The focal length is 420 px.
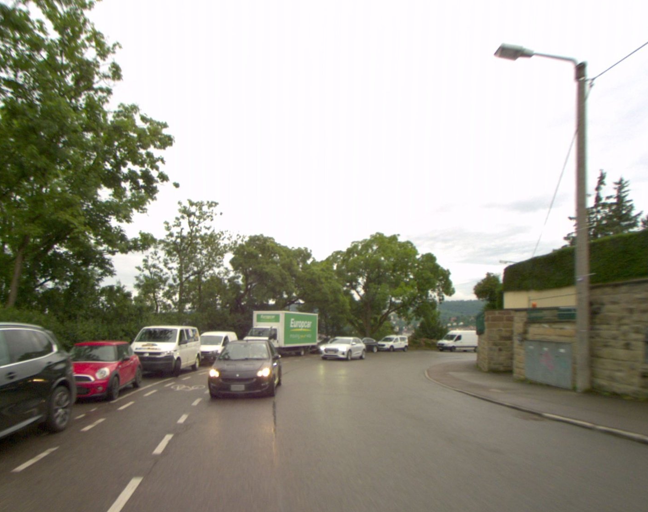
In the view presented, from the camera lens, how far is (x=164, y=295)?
28.3 metres

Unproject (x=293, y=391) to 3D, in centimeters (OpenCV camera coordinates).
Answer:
(-93, 396, 1188)

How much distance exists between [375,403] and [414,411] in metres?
1.31

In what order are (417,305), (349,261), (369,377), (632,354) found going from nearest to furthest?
1. (632,354)
2. (369,377)
3. (349,261)
4. (417,305)

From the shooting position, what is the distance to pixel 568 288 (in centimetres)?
2220

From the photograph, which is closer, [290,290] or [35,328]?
[35,328]

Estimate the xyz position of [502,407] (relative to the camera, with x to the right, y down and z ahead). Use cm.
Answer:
(405, 355, 1009)

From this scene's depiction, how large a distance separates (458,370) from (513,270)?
28.2 ft

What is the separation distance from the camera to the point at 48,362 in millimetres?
5889

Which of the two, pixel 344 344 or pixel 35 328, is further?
pixel 344 344

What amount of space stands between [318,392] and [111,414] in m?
5.90

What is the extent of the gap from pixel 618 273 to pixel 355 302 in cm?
3023

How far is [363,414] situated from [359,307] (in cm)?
4677

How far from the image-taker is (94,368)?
901 centimetres

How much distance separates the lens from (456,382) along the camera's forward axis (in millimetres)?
15615

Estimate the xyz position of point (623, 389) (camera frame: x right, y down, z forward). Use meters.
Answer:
(6.52, 3.06, 10.22)

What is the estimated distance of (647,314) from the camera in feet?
32.5

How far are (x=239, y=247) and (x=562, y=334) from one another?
88.9 ft

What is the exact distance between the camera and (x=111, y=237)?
13.8m

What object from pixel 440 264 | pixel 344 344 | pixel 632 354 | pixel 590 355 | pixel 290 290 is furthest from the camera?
pixel 440 264

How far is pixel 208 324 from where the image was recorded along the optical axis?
31.6 meters

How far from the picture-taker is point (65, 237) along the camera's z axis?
15227 millimetres

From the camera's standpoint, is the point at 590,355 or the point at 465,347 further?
the point at 465,347
